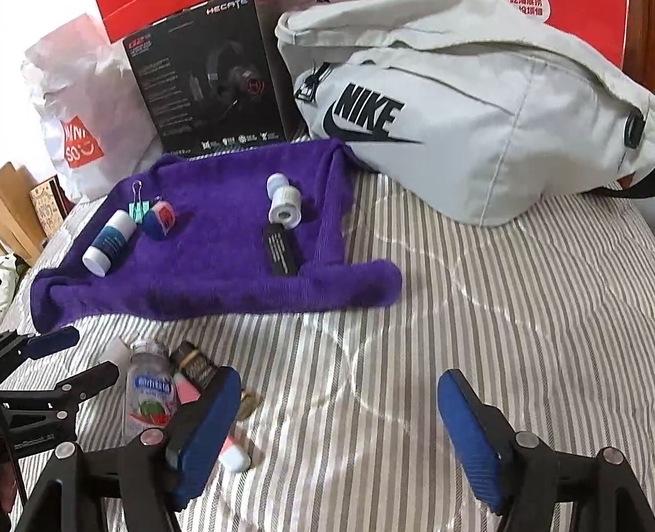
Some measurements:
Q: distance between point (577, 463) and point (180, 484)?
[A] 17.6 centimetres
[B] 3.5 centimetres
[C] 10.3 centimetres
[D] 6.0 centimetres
C
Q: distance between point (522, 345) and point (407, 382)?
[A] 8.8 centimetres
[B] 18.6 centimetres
A
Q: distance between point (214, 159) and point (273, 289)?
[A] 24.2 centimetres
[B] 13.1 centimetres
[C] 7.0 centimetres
A
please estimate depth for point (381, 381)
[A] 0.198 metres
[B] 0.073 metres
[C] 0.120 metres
A
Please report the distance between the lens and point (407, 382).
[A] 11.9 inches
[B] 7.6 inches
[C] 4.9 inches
B
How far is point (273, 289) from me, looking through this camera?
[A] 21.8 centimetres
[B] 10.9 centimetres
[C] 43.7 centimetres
A
